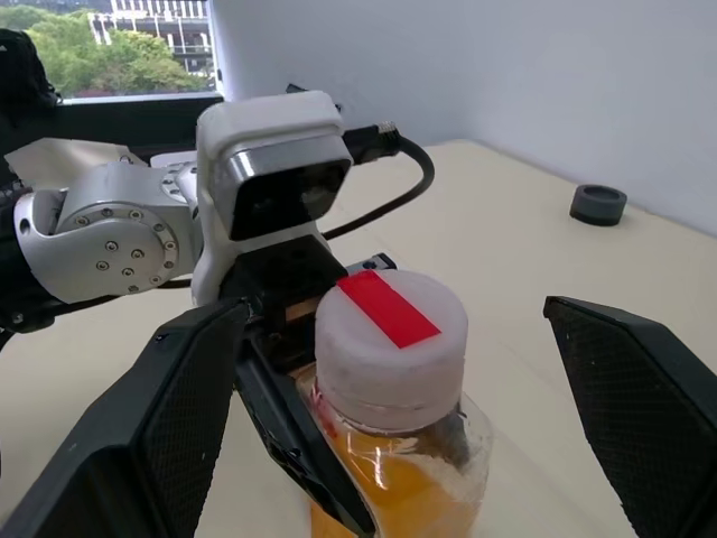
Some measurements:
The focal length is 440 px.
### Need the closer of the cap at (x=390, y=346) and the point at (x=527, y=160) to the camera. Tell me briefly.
The cap at (x=390, y=346) sits closer.

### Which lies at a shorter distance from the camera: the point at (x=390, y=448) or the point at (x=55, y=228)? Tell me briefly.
Pretty sure it's the point at (x=390, y=448).

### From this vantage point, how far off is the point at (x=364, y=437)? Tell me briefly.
4.5 in.

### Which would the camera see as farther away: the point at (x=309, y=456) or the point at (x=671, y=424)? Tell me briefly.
The point at (x=309, y=456), I'd say.

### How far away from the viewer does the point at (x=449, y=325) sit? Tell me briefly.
Looks like 4.2 in.

